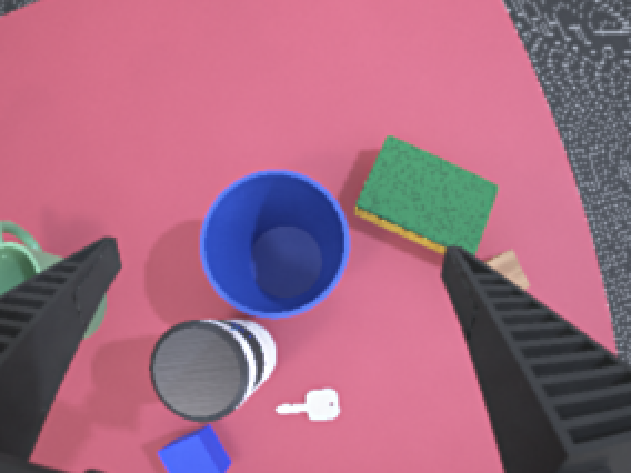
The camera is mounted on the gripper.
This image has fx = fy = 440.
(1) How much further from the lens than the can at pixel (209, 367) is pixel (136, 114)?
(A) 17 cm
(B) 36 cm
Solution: (A) 17 cm
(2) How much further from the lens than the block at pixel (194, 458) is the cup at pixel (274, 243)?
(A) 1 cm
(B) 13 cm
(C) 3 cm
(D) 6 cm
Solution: (D) 6 cm
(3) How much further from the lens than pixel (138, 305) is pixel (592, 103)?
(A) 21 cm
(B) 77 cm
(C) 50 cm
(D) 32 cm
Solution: (B) 77 cm
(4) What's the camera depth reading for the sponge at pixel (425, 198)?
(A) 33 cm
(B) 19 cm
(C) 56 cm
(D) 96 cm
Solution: (A) 33 cm
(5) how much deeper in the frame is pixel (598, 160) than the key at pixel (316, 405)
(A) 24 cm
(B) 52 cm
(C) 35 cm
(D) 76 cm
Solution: (D) 76 cm
